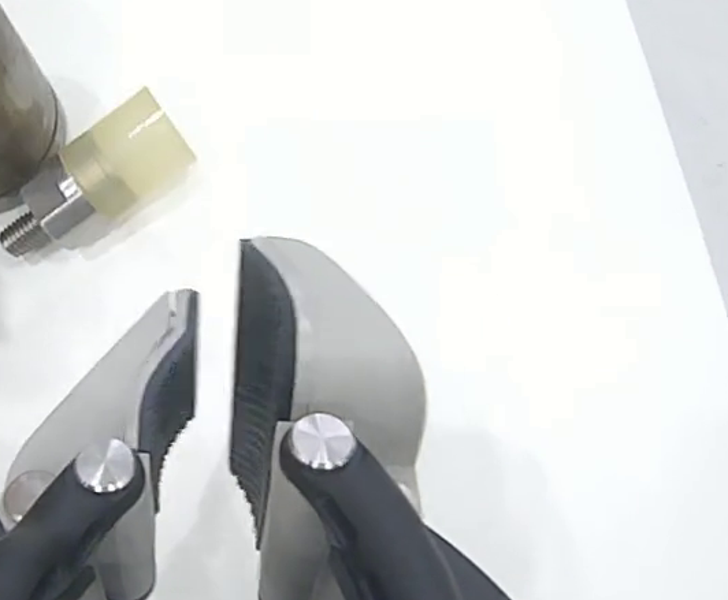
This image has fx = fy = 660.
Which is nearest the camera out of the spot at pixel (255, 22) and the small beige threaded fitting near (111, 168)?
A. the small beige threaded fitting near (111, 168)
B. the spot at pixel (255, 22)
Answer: A
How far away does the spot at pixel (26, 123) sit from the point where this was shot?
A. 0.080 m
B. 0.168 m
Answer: B
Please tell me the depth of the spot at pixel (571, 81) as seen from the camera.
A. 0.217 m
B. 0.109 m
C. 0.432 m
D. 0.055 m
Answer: A
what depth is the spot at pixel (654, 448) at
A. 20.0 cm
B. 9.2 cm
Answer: A
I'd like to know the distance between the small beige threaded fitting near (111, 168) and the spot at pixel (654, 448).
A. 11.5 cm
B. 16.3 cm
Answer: B
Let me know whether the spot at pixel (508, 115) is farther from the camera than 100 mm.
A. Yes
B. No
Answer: A
